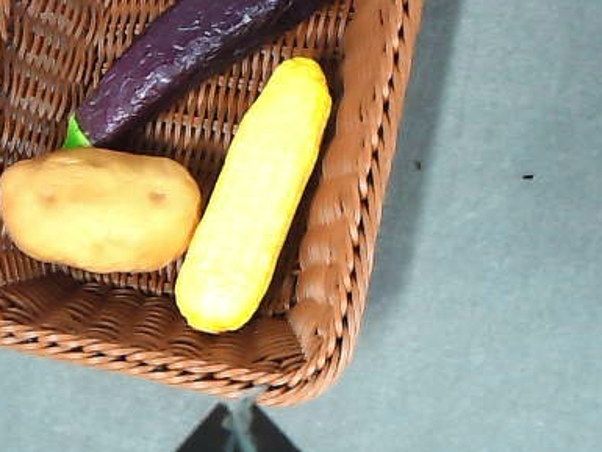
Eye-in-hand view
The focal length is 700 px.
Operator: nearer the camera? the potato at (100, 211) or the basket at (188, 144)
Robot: Between the potato at (100, 211) and the basket at (188, 144), the one more in the foreground is the potato.
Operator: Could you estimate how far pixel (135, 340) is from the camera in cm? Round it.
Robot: The distance between the lens and pixel (135, 340) is 31 centimeters.
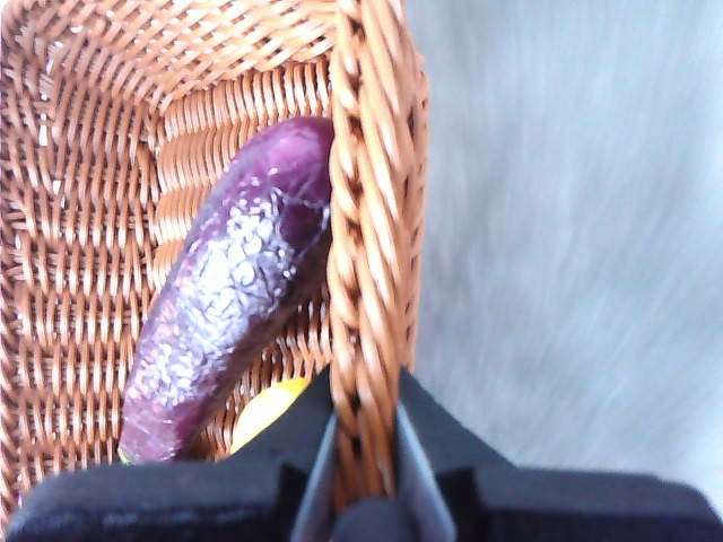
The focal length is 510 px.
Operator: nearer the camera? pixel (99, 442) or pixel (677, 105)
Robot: Between pixel (99, 442) and pixel (677, 105), the one more in the foreground is pixel (677, 105).
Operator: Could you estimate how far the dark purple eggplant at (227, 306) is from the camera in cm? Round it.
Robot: The distance between the lens and the dark purple eggplant at (227, 306) is 16 centimeters.
